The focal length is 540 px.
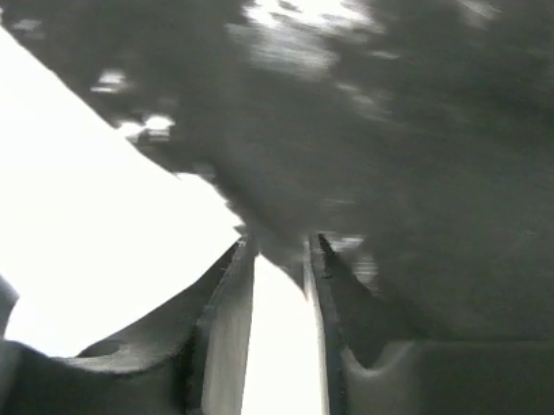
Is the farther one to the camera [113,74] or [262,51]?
[113,74]

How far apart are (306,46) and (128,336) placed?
0.574ft

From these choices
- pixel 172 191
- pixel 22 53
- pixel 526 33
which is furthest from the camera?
pixel 22 53

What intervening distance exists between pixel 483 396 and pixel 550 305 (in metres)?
0.146

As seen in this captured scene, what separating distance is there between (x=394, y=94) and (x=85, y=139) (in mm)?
208

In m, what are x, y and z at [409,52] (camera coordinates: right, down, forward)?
(0.050, -0.059, 0.199)

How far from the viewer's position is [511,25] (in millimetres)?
176

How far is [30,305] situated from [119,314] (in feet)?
0.320

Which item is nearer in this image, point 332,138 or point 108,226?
point 332,138

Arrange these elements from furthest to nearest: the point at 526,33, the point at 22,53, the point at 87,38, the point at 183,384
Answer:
the point at 22,53, the point at 87,38, the point at 526,33, the point at 183,384

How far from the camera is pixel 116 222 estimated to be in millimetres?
310

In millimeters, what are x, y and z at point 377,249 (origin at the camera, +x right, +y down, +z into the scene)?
(38, 16, 204)

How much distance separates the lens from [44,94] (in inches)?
14.41

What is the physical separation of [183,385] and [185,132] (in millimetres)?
211

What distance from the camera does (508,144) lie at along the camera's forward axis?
17.1cm

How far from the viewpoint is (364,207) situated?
0.691 feet

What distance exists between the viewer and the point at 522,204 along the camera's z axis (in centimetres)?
16.9

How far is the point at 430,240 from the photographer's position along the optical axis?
0.190 meters

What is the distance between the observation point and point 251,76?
9.84 inches

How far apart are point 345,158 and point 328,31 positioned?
0.181ft

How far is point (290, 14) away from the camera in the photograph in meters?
0.237

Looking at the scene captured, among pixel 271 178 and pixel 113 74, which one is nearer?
pixel 271 178

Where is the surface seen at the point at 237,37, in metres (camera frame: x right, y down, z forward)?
(-0.019, -0.082, 0.256)
